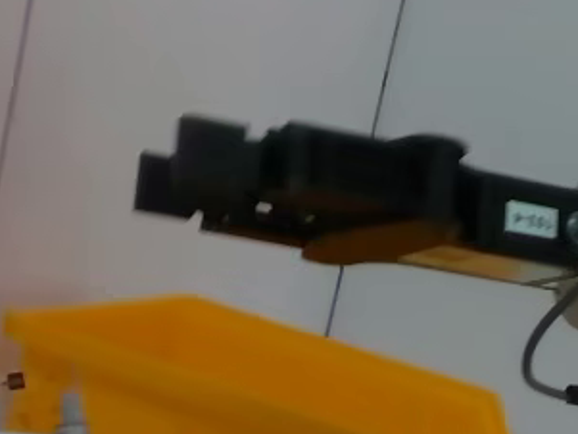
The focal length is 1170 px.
> Which one's nearer, the spot at 433,377 or the spot at 404,304?
The spot at 433,377.
> Which one's nearer, the spot at 577,137 or the spot at 100,212?
The spot at 100,212.
> Which one's nearer, the spot at 75,22 or the spot at 160,383?
The spot at 160,383.
> What's the camera's distance to the spot at 396,427? Roughly is fine.
562 mm.
